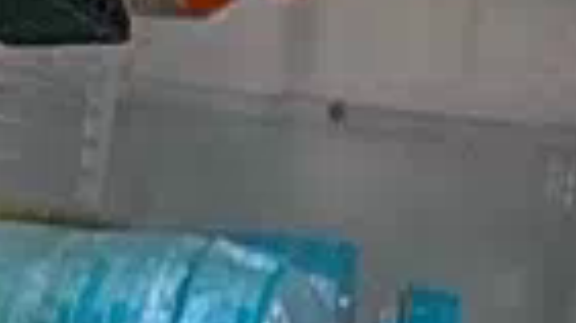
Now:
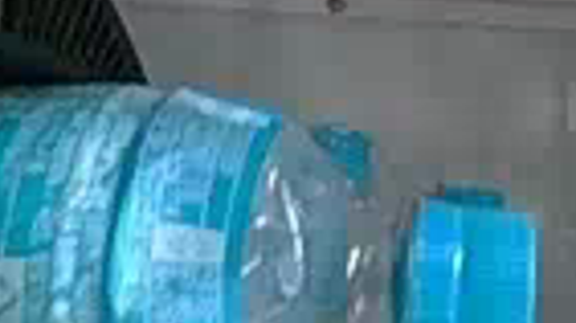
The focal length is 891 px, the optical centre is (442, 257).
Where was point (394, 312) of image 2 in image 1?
out of view
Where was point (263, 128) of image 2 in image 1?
[272, 273]
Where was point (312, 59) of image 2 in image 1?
[316, 161]
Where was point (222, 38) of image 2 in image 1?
[241, 140]
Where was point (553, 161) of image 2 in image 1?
[518, 258]
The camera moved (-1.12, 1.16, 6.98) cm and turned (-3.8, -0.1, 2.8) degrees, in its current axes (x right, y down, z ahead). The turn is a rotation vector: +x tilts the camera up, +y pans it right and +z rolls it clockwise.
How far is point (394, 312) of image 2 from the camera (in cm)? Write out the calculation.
Same point in image 1: out of view, so can't triangulate
Depth by eye ≈ 15.3 cm
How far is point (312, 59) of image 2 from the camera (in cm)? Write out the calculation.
Same point in image 1: (316, 161)
Lens distortion: small
With the camera's turn undone = (316, 161) rotated by (3.8, 0.1, -2.8) degrees = (310, 107)
Shift in y = 107 - 59 = 48 px
Pixels from centre = 107 - 257 = -150 px
Depth = (focal length · move down - pixels from centre · move ahead) / shift = (891 · 1.16 - (-150) · 6.98) / 48 = (1033.56 - (-1047)) / 48 = 2080.56 / 48 = 43.3 cm
